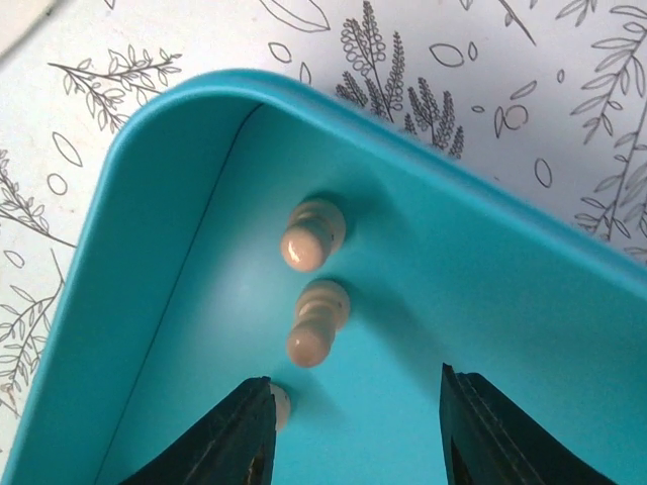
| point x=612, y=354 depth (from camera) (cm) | 11.7 |
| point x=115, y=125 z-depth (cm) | 12.6 |
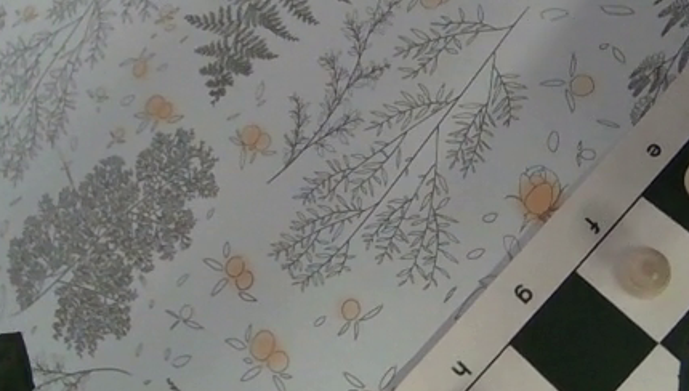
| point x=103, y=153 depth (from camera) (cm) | 35.7 |
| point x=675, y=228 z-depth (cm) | 25.5 |
